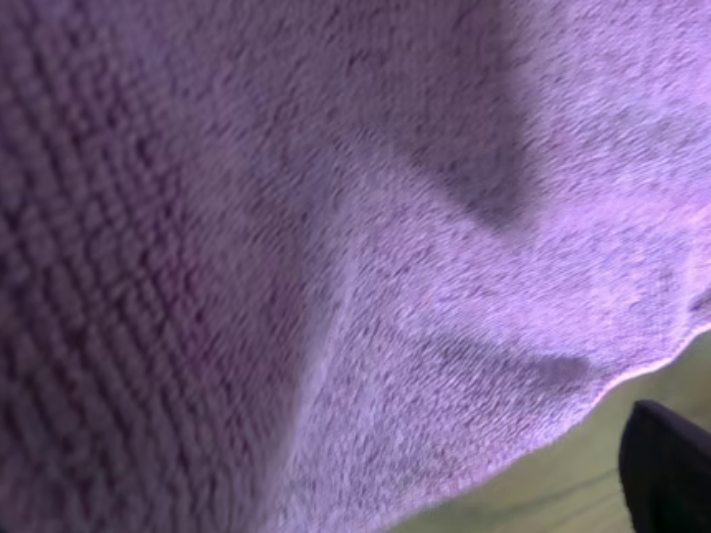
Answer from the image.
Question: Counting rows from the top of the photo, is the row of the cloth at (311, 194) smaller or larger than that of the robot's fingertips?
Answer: Smaller

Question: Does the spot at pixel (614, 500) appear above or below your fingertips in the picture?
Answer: Below

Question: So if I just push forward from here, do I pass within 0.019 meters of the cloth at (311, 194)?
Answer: No

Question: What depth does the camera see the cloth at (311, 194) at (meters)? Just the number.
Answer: 0.095

